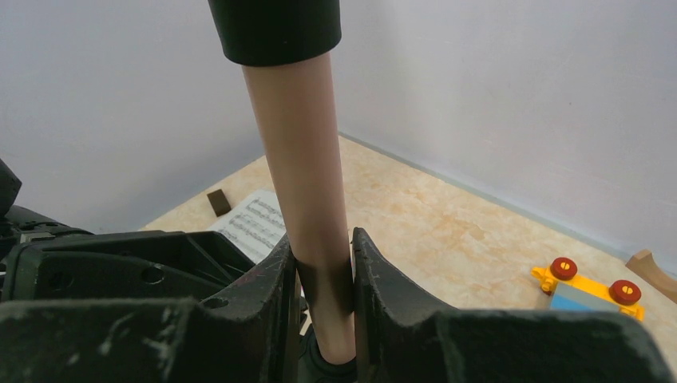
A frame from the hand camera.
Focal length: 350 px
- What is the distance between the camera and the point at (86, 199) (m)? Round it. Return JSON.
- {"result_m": 0.59}
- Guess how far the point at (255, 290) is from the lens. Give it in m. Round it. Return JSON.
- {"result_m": 0.09}
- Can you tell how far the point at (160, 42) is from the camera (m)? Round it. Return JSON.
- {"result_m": 0.58}
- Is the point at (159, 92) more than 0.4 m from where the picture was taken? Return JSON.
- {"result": true}
